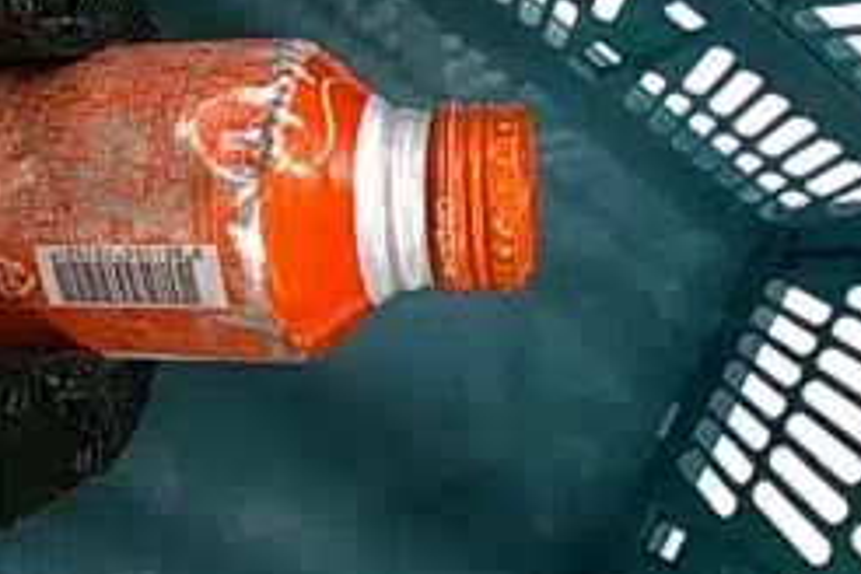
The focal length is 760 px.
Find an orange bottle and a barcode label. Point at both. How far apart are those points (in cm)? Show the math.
Orange bottle: pixel (166, 197), depth: about 14.0 cm
Barcode label: pixel (96, 274), depth: about 14.5 cm
Offset across the image: about 2.1 cm
Depth offset = 14.5 - 14.0 = 0.5 cm
Straight-line distance = sqrt(offset across the image^2 + depth offset^2) = sqrt(2.1^2 + 0.5^2) = 2.2 cm
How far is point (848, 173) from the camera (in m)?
0.268
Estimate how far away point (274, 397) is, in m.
0.279
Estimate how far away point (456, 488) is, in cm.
29.6
